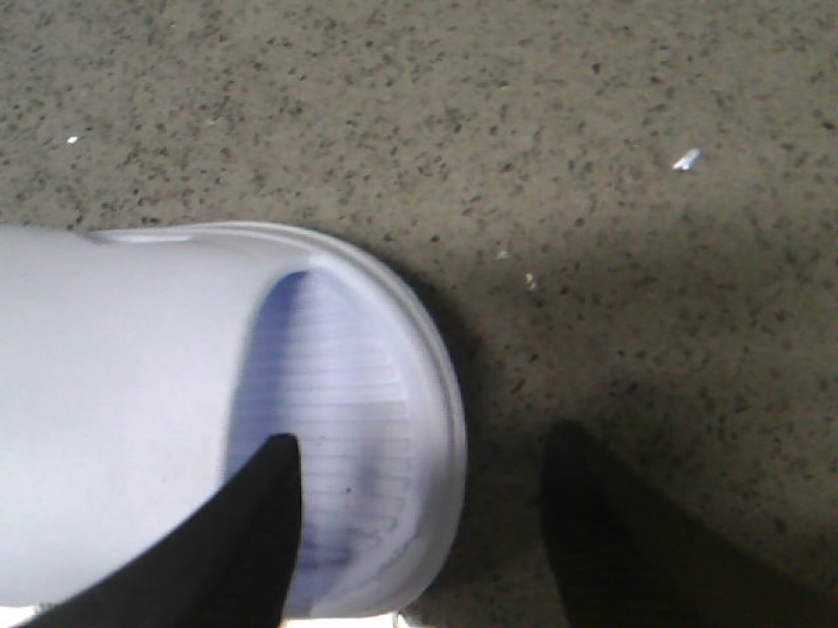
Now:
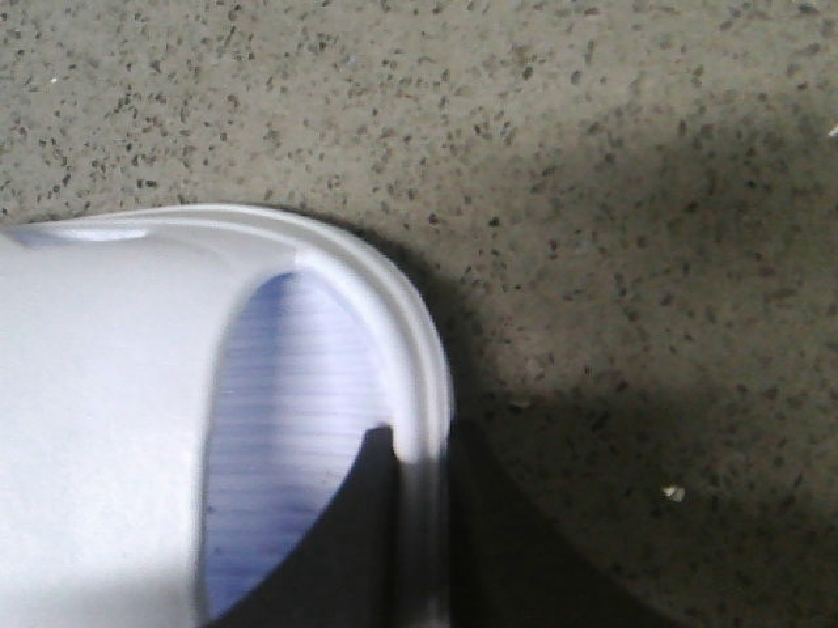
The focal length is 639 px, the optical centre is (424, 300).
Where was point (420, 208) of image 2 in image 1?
[377, 230]
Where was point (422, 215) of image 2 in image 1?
[378, 235]
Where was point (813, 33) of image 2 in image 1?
[663, 96]
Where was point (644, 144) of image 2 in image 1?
[546, 178]
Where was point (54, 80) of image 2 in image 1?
[71, 139]
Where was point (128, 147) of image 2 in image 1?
[135, 191]
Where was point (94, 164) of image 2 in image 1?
[105, 206]
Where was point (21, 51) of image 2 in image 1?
[43, 117]
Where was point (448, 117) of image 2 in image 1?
[398, 161]
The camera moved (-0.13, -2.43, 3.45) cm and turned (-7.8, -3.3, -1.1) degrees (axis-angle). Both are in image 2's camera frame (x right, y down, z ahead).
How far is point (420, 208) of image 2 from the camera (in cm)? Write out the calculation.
In image 1: (377, 230)
Lens distortion: small
Corrected for the turn = (377, 230) rotated by (7.8, 3.3, 1.1) degrees = (415, 140)
Parallax in y = 140 - 208 = -68 px
Pixels from centre = 140 - 300 = -160 px
Depth = (focal length * move down - pixels from centre * move ahead) / parallax = (639 * (-2.43) - (-160) * 3.45) / (-68) = (-1552.77 - (-552)) / (-68) = -1000.77 / (-68) = 14.7 cm
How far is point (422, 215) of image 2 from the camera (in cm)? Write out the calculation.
In image 1: (378, 235)
Lens distortion: small
Corrected for the turn = (378, 235) rotated by (7.8, 3.3, 1.1) degrees = (416, 145)
Parallax in y = 145 - 215 = -70 px
Pixels from centre = 145 - 300 = -155 px
Depth = (focal length * move down - pixels from centre * move ahead) / parallax = (639 * (-2.43) - (-155) * 3.45) / (-70) = (-1552.77 - (-534.75)) / (-70) = -1018.02 / (-70) = 14.5 cm
